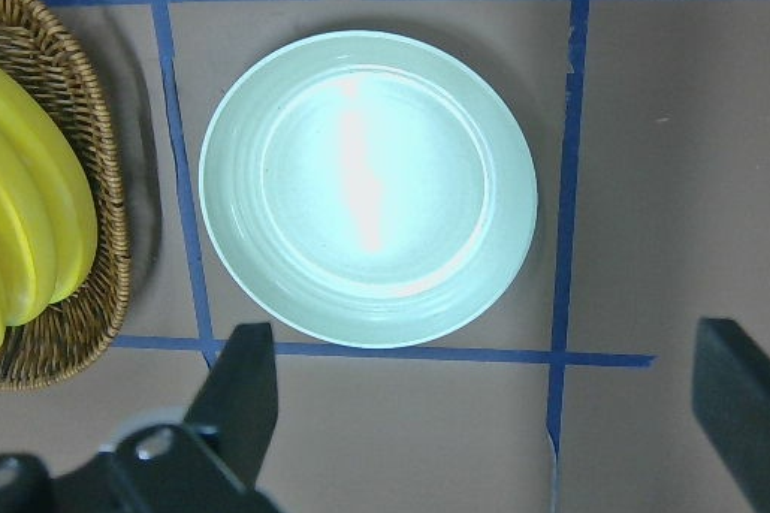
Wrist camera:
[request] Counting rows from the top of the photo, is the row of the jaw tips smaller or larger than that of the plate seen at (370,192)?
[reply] larger
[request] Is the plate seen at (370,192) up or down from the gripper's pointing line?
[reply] down
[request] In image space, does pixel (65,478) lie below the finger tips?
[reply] yes
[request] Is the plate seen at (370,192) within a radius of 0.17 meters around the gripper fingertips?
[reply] no
